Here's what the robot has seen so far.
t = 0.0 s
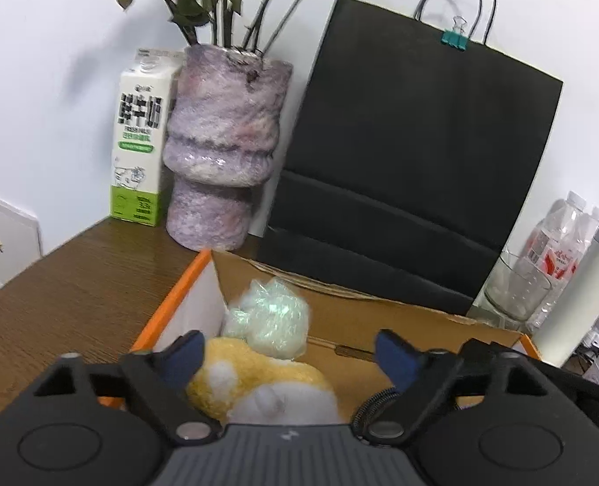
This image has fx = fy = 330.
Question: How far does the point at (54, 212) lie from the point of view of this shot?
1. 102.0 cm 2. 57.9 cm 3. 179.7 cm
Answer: 2

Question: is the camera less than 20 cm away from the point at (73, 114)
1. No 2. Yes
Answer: 1

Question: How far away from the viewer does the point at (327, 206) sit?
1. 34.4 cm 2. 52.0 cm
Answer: 1

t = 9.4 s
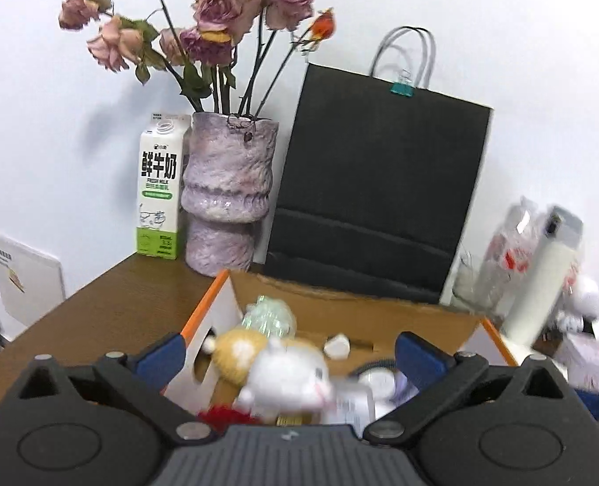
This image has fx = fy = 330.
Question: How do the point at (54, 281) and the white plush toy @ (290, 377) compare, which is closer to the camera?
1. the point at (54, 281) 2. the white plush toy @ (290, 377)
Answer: 2

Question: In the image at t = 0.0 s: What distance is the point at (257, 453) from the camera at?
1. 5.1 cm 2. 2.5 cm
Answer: 1

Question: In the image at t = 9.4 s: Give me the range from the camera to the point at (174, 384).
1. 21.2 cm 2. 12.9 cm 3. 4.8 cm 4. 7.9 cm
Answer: 1

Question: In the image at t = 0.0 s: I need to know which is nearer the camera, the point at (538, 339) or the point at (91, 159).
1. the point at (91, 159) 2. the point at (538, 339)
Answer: 2

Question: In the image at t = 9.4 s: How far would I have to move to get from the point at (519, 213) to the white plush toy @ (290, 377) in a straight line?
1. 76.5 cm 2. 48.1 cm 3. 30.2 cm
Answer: 2

